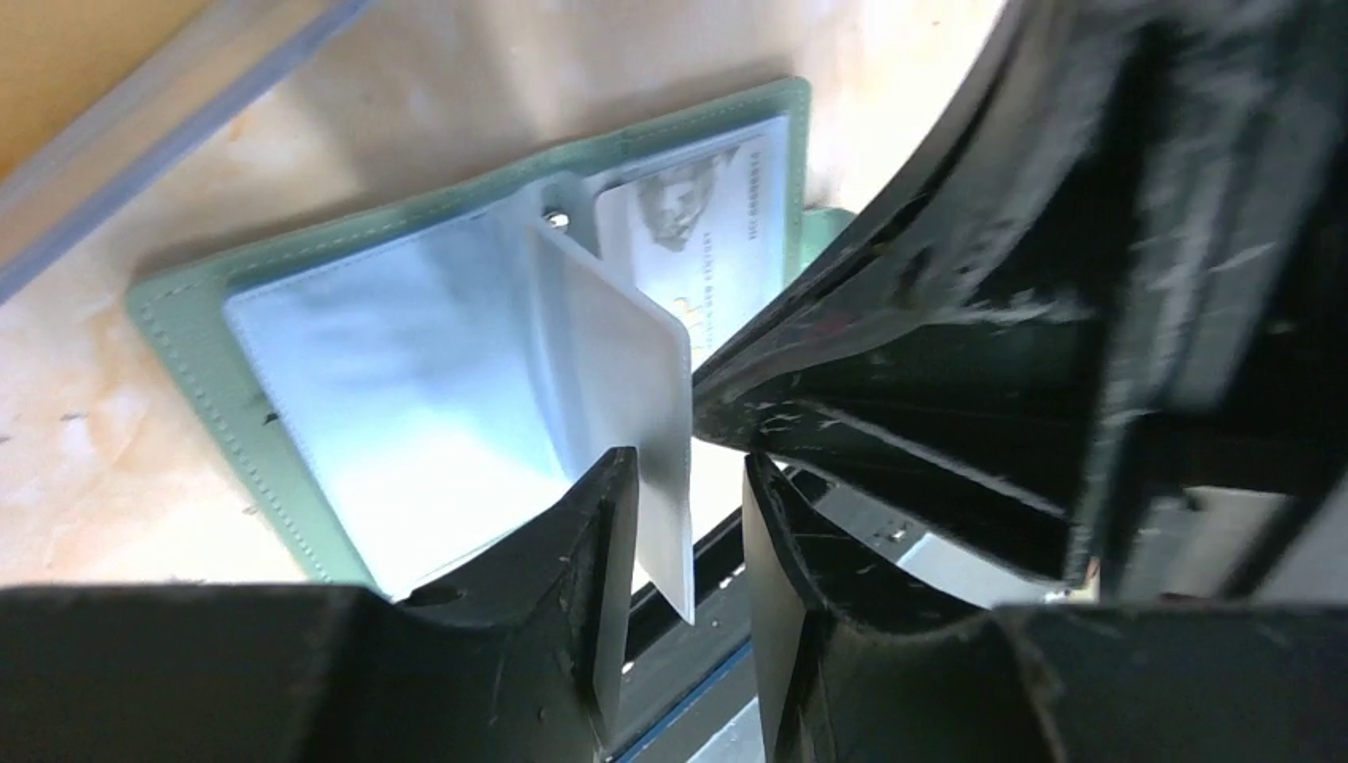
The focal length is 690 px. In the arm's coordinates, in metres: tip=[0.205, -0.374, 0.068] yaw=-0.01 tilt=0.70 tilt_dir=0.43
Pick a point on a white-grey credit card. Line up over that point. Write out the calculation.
White-grey credit card: at (701, 223)
Going straight down, the gripper lands at: (565, 364)
Offset right in the image ~ 0.038 m
Offset up in the image ~ 0.034 m
Image right, in the arm's axes = (cos(yaw), sin(yaw)) = (cos(-0.01), sin(-0.01)) = (1.000, -0.010)
Image up, in the arm's axes = (-sin(yaw), cos(yaw)) = (0.010, 1.000)
Move = offset right * image right + offset up * image up = 0.038 * (1.000, -0.010) + 0.034 * (0.010, 1.000) = (0.038, 0.034) m
New position = tip + move = (0.205, -0.374) + (0.038, 0.034) = (0.243, -0.340) m
Distance to move = sqrt(0.038**2 + 0.034**2) = 0.051 m
Lined up to begin with (within 0.02 m)? 0.051 >= 0.02, so no
